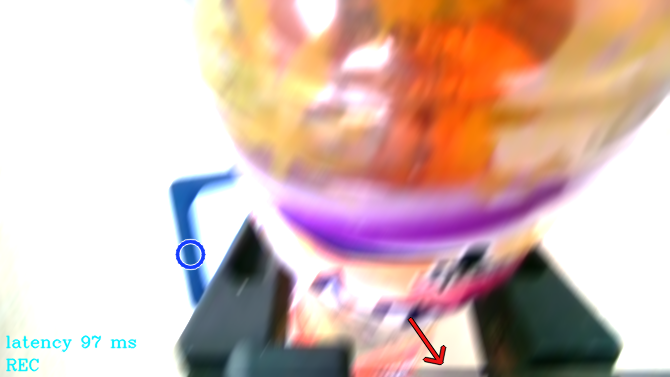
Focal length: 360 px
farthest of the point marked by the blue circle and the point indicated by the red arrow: point indicated by the red arrow
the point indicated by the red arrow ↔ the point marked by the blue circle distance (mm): 256
